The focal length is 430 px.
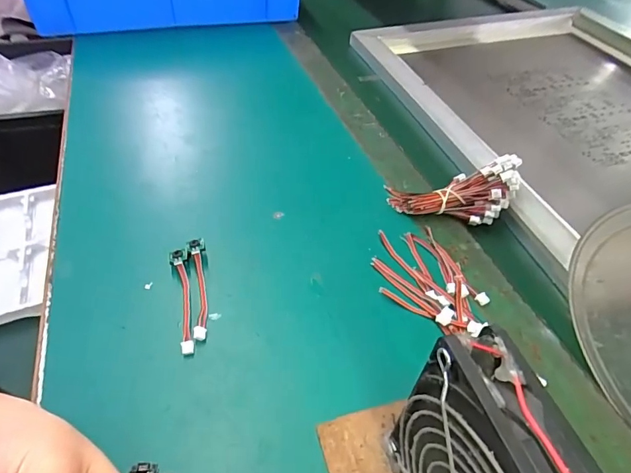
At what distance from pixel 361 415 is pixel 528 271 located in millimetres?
212

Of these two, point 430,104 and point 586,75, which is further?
point 586,75

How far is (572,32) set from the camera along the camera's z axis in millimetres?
762

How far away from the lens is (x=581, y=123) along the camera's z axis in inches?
21.28

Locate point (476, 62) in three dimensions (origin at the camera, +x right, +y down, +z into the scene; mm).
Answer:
(252, -274, 694)

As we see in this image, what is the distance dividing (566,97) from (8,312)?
82.0 centimetres

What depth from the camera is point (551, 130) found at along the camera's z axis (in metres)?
0.521

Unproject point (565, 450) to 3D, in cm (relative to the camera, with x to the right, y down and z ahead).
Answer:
(8.0, 6.9, 14.3)

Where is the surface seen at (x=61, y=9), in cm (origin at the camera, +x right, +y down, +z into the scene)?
(-35.7, -31.9, 58.9)

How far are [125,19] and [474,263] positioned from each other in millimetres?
633

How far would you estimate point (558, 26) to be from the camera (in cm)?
75.6

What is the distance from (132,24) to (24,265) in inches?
16.45

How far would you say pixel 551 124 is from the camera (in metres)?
0.530

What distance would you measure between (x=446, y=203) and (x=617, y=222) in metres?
0.163

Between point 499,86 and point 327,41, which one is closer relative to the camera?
point 499,86

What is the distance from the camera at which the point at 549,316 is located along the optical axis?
1.192 feet

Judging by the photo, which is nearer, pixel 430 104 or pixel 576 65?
pixel 430 104

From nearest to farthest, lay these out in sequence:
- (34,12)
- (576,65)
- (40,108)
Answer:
(34,12), (576,65), (40,108)

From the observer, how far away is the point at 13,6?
3.801 ft

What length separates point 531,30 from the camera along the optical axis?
2.443 ft

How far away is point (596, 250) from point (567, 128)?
33.7 cm

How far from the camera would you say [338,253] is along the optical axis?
0.368 meters

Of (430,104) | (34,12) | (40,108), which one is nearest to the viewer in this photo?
(430,104)
